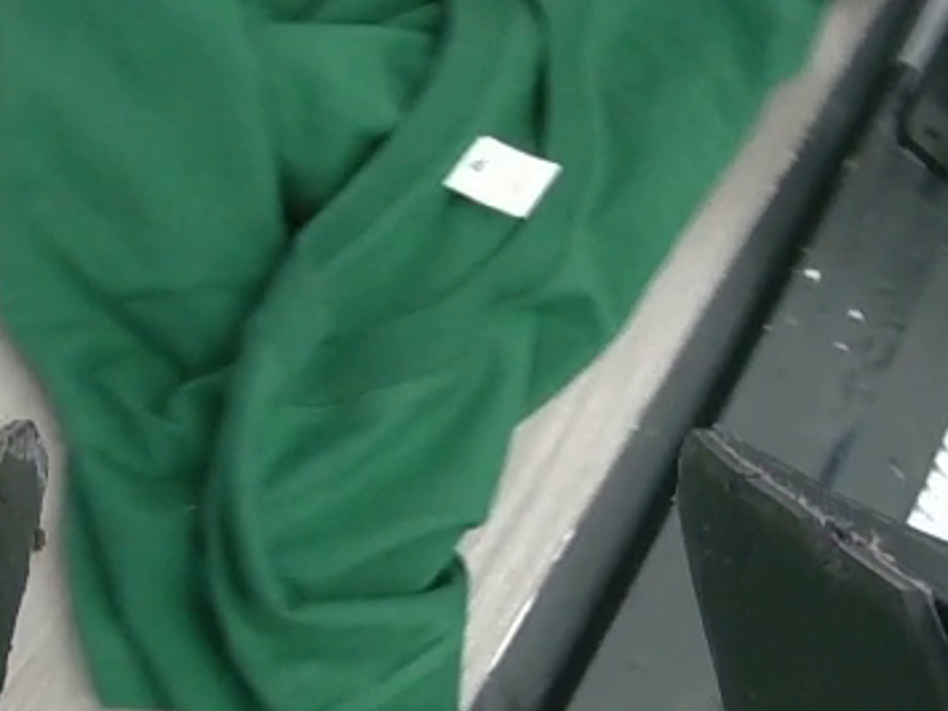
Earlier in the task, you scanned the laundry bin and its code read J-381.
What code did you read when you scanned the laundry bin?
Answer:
The laundry bin's code was J-381.
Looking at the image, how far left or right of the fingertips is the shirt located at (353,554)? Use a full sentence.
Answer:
The TCP must translate sideways to align with the shirt located at (353,554), by 0.9 cm left.
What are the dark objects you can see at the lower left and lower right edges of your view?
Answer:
They look like the fingers of my gripper.
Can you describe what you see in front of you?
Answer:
I see a crumpled green garment with a white tag lying on a pale surface beside a dark edge, with my dark gripper fingers at the sides of the view.
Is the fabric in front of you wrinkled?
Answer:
Yes, the fabric has folds and wrinkles.
